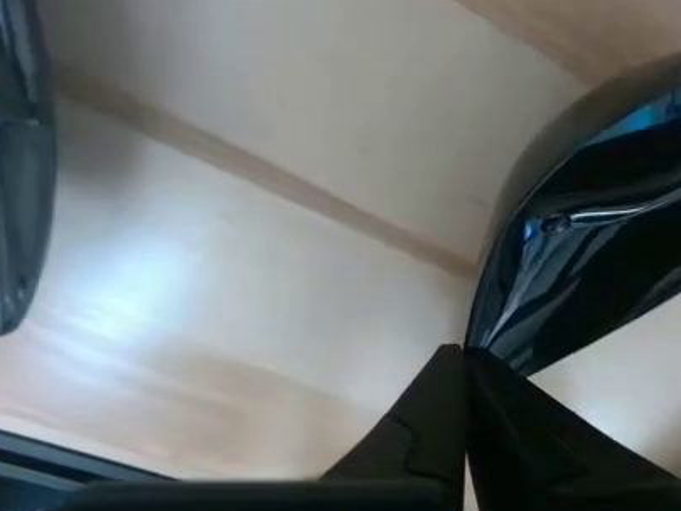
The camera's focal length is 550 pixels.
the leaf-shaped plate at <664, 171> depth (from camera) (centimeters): 8.7
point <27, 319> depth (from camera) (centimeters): 13.3
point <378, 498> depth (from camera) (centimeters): 3.4
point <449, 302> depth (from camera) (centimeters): 11.6
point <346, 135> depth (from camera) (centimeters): 9.7
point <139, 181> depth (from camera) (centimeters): 10.8
